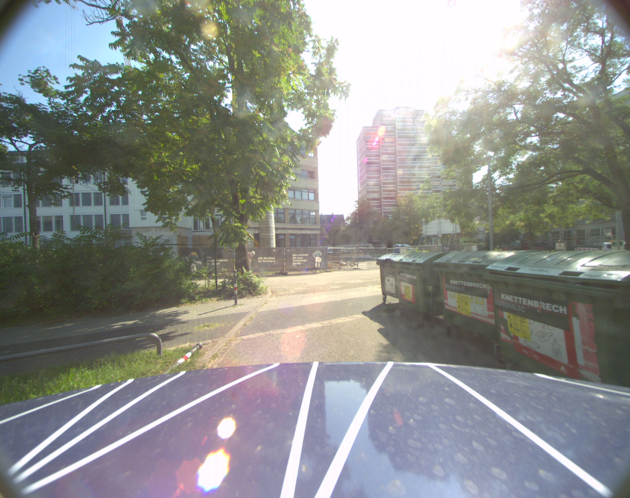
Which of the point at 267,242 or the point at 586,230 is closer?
the point at 267,242

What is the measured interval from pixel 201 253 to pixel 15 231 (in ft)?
163

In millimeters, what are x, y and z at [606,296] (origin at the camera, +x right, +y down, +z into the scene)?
(2008, 309, 1529)

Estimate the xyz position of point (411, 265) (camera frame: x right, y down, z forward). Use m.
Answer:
(1.95, 0.28, 4.55)

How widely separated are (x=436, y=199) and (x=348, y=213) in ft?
131

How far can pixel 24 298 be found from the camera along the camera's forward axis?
5.12 m

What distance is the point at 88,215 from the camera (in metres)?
38.1

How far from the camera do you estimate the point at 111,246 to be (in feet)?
22.5

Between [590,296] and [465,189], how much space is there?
39.8 feet

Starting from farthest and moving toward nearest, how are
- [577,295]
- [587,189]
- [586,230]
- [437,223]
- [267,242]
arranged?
[586,230]
[437,223]
[267,242]
[587,189]
[577,295]

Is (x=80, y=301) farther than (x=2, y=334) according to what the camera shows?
Yes

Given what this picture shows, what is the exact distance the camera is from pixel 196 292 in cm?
761

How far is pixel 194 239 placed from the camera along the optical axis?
38.5 meters

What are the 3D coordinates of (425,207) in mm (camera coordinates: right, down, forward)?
(6480, -2599, 13089)

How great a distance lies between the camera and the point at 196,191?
507 cm

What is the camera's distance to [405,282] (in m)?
4.61

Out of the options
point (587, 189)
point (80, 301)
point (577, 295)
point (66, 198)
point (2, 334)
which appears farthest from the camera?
point (587, 189)

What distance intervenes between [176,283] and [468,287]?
7.33 meters

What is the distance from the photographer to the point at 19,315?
5279 millimetres

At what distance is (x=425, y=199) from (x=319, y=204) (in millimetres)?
28095

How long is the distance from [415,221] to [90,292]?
3884cm

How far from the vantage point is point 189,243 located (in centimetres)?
3887

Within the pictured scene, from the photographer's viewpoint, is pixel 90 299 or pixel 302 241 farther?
pixel 302 241
